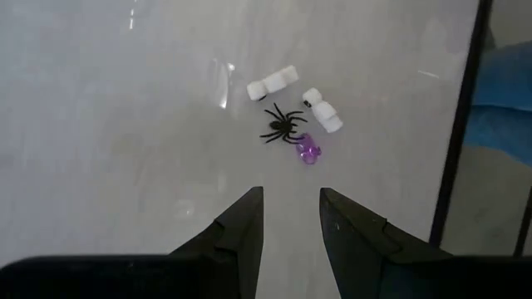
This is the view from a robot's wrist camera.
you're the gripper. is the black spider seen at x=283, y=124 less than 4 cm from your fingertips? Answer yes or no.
No
